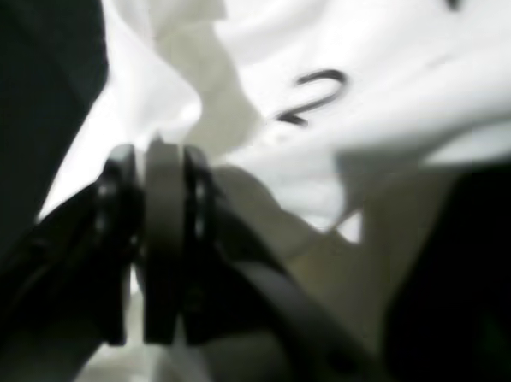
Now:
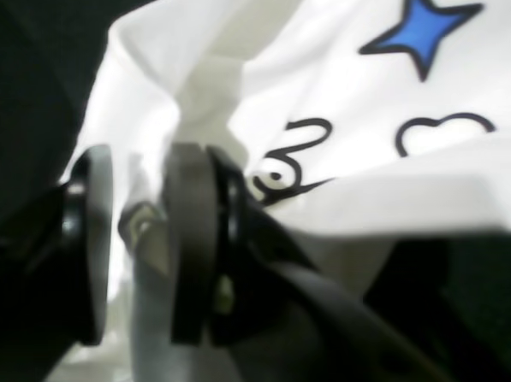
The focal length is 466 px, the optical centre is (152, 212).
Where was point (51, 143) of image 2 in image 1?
[60, 140]
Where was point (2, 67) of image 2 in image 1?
[9, 66]
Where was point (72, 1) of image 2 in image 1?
out of view
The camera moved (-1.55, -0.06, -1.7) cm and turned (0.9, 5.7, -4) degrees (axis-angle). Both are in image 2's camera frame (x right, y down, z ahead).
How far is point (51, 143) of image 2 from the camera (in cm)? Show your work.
In image 1: (60, 140)
Lens distortion: small
With the camera's turn undone = (60, 140) rotated by (-0.9, -5.7, 4) degrees = (16, 138)
Disparity in x = 16 − 51 = -35 px
Pixels from centre = 16 − 152 = -136 px
Depth = (focal length × move right − pixels from centre × move ahead) / disparity = (466 × (-1.55) − (-136) × (-1.7)) / (-35) = (-722.3 − 231.2) / (-35) = -953.5 / (-35) = 27.2 cm
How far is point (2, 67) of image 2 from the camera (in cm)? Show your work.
In image 1: (9, 66)
Lens distortion: small
With the camera's turn undone = (9, 66) rotated by (-0.9, -5.7, 4) degrees = (-32, 57)
Disparity in x = -32 − 2 = -34 px
Pixels from centre = -32 − 152 = -184 px
Depth = (focal length × move right − pixels from centre × move ahead) / disparity = (466 × (-1.55) − (-184) × (-1.7)) / (-34) = (-722.3 − 312.8) / (-34) = -1035.1 / (-34) = 30.4 cm
